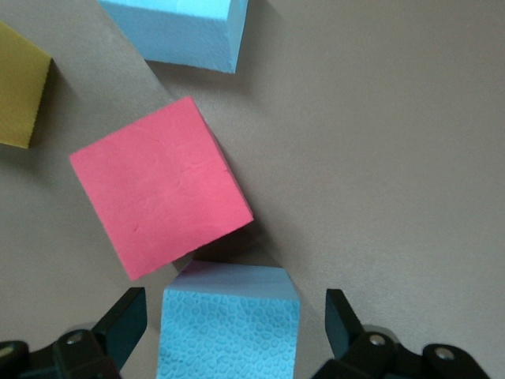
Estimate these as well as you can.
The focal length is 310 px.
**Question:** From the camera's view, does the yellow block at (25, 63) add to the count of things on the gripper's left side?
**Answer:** yes

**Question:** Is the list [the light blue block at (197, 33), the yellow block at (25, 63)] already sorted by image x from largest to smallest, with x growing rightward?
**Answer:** yes

